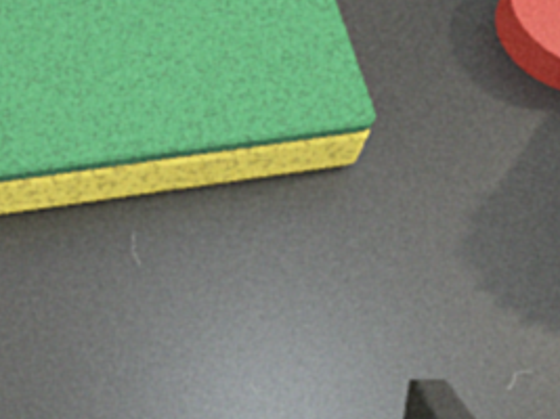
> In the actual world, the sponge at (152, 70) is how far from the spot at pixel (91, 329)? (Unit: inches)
Close to 2.9 inches.
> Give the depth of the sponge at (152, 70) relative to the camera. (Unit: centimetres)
22.4 centimetres.
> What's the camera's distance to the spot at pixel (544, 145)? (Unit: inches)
I'd estimate 10.3 inches.
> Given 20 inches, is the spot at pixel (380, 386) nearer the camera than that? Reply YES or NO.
YES.
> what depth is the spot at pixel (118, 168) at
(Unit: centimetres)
Around 21.6 centimetres.
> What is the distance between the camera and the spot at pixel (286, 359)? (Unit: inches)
It's 8.6 inches away.
